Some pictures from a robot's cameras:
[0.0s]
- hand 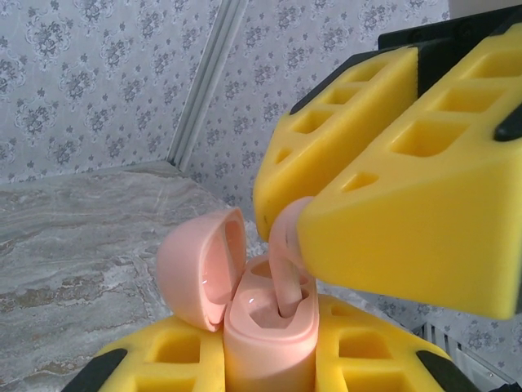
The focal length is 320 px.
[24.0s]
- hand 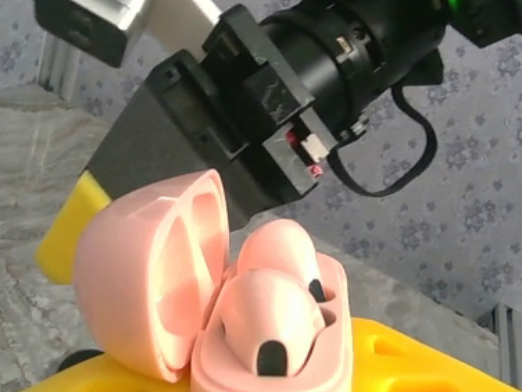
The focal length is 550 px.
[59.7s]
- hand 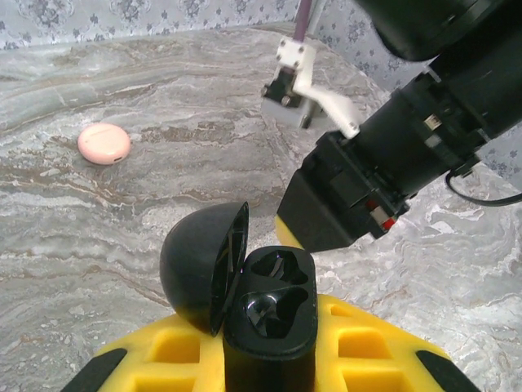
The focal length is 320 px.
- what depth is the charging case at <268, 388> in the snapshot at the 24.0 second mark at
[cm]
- 6.2 centimetres
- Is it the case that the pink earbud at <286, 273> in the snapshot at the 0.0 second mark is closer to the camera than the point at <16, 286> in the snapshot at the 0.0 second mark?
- yes
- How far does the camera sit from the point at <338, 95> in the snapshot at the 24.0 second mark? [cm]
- 22.0 centimetres
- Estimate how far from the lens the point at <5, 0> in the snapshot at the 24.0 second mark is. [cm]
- 70.3 centimetres
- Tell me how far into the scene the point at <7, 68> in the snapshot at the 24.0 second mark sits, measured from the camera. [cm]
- 76.8 centimetres
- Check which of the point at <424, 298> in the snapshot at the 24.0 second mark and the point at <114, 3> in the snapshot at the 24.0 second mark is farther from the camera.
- the point at <424, 298> in the snapshot at the 24.0 second mark
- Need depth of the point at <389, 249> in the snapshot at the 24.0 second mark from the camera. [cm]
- 76.2 centimetres
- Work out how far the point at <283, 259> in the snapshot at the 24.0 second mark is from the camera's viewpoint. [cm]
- 7.9 centimetres
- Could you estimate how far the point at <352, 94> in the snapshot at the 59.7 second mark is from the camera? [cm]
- 57.9 centimetres
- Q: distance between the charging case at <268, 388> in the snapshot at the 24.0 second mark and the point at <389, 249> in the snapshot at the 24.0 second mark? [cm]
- 72.4 centimetres
